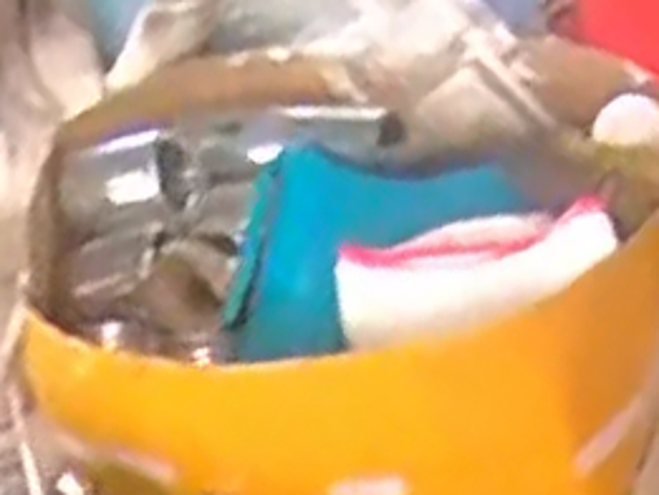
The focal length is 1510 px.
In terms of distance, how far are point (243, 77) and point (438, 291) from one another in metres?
0.125

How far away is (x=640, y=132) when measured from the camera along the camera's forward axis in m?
0.422

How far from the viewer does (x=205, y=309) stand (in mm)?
416

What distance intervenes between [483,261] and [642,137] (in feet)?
0.243

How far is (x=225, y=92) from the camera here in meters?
0.478

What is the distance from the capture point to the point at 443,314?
379 mm

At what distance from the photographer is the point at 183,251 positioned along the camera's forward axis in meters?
0.419

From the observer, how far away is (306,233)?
1.324ft

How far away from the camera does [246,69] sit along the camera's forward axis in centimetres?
47.3

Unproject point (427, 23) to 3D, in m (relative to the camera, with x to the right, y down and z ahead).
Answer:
(0.030, -0.067, 0.456)

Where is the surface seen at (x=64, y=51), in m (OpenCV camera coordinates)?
(-0.082, -0.061, 0.500)

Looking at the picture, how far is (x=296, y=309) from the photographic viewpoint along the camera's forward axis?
0.391 m

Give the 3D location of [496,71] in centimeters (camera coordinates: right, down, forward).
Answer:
(5.1, -5.3, 45.7)

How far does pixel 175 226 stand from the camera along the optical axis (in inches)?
17.36
